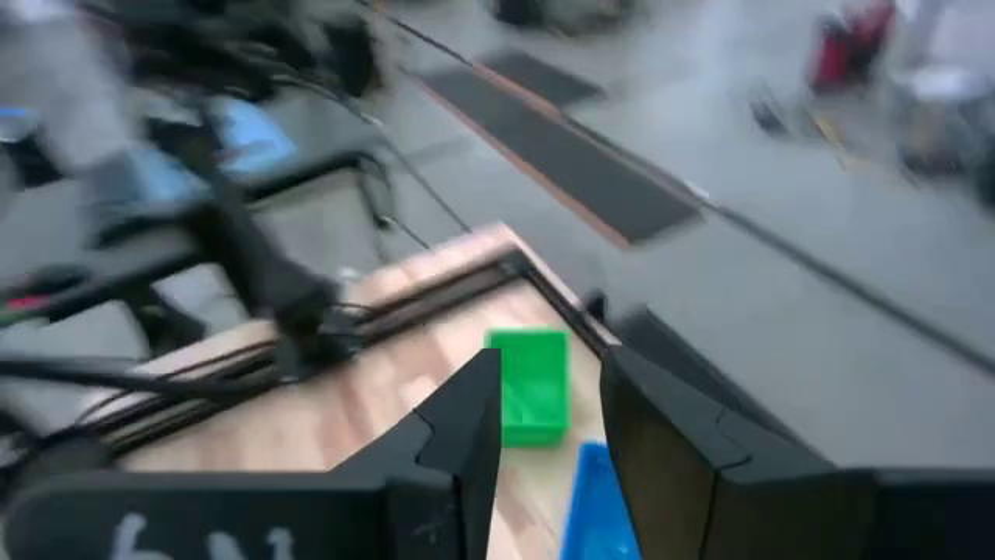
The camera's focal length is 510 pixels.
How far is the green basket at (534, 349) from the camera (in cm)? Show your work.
Physical size ≈ 15.2 cm
Edge pixels: (526, 329), (529, 446)
Size in pixels = √((529 − 526)² + (446 − 329)²) = 117 px
Depth = focal length × physical size ÷ size in pixels = 510 × 15.2 ÷ 117 = 66.3 cm
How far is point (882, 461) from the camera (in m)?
1.429
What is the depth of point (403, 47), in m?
4.611
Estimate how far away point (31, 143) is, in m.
1.596
